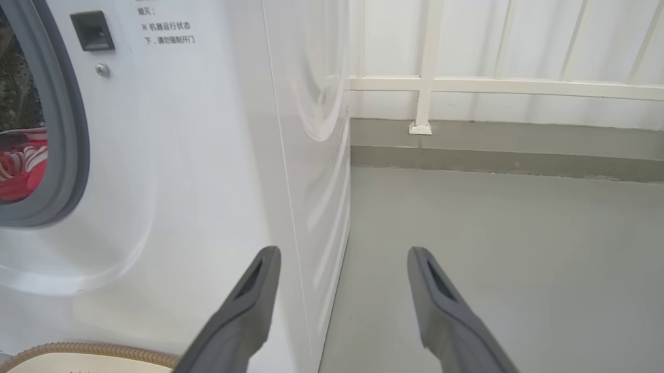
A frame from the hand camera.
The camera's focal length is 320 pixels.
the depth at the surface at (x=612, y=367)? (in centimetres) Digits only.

46.4

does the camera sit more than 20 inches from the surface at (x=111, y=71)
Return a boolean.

false

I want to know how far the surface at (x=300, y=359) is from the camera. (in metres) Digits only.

0.350

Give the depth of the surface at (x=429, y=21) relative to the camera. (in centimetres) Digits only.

101.3

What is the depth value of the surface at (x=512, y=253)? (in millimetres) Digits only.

712

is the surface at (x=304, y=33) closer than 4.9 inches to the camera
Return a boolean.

false

